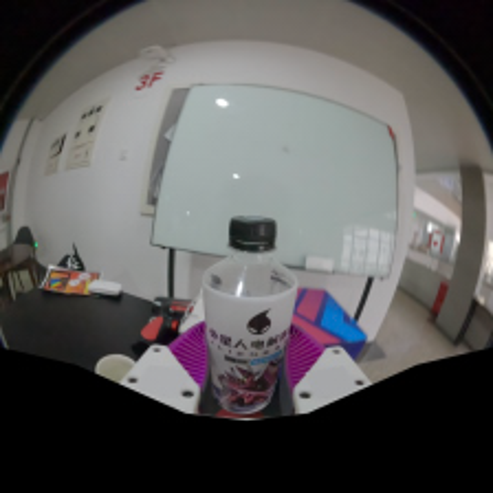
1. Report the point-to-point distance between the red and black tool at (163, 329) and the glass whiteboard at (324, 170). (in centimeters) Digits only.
85.4
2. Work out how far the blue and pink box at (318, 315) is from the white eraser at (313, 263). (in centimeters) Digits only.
37.0
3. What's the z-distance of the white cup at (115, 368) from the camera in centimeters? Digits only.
20.8
